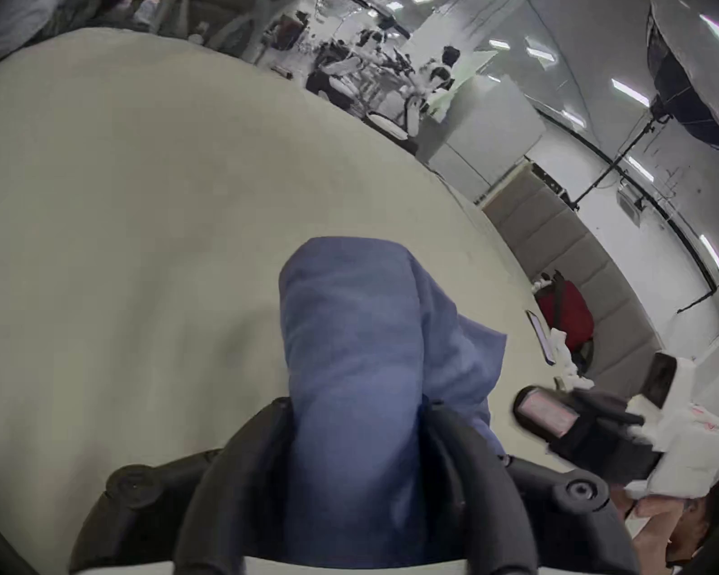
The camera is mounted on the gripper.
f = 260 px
So which is further, the surface at (421, 171) or the surface at (153, 238)?
[a] the surface at (153, 238)
[b] the surface at (421, 171)
Answer: [b]
Can you estimate how far the surface at (153, 238) is from the surface at (359, 134)?
[a] 138.8 cm
[b] 65.7 cm
Answer: [b]
If you measured straight from the surface at (421, 171) to the surface at (345, 99) with a ruler, what would you get?
[a] 543.7 cm
[b] 284.2 cm
Answer: [b]
So how far is the surface at (402, 198) from the surface at (346, 77)?
[a] 339.8 cm
[b] 3210.2 cm
[c] 718.4 cm
[d] 1518.6 cm
Answer: [a]
